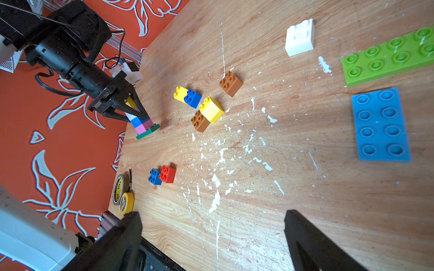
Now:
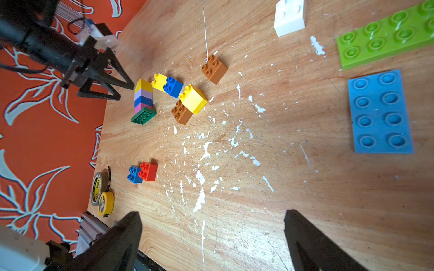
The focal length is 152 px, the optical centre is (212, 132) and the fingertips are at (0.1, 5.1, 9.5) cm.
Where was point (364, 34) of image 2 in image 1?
[365, 57]
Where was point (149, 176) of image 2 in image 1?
[168, 179]
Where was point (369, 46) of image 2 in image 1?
[369, 67]
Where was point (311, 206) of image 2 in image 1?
[319, 208]
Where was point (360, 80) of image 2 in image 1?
[362, 96]
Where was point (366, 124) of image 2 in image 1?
[368, 135]
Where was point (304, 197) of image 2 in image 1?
[312, 200]
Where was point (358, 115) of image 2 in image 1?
[361, 126]
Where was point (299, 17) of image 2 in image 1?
[307, 40]
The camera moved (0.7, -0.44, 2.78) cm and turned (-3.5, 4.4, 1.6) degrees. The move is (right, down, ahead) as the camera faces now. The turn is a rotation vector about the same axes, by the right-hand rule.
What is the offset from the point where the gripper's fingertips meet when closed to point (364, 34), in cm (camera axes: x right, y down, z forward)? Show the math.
In image 1: (365, 57)
Lens distortion: small
With the camera's turn undone = (365, 57) rotated by (3.5, -4.4, -1.6) degrees = (345, 47)
Shift in x = 345 - 364 = -19 px
Pixels from centre = 345 - 212 = 133 px
Depth = (focal length × move right - pixels from centre × move ahead) / shift = (152 × 0.7 - 133 × 2.78) / (-19) = (106.4 - 369.74) / (-19) = -263.34 / (-19) = 13.9 cm
Right of the camera ≈ 14.0 cm
Down from the camera ≈ -8.3 cm
From the fingertips = (right, down, depth) - fingertips = (14.0, -8.3, 13.9) - (0.1, 5.1, 9.5) = (13.9, -13.4, 4.4) cm
Would closing now pinch that exact spot? no
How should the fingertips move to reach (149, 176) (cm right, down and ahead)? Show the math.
In image 1: (168, 179)
Lens distortion: small
With the camera's turn undone = (168, 179) rotated by (3.5, -4.4, -1.6) degrees = (157, 171)
Shift in x = 157 - 149 = 8 px, too small to triangulate
Estimated depth ≈ 31.5 cm
Right of the camera ≈ -13.1 cm
Down from the camera ≈ 8.7 cm
From the fingertips = (right, down, depth) - fingertips = (-13.1, 8.7, 31.5) - (0.1, 5.1, 9.5) = (-13.2, 3.6, 22.0) cm
Would closing now pinch that exact spot? no
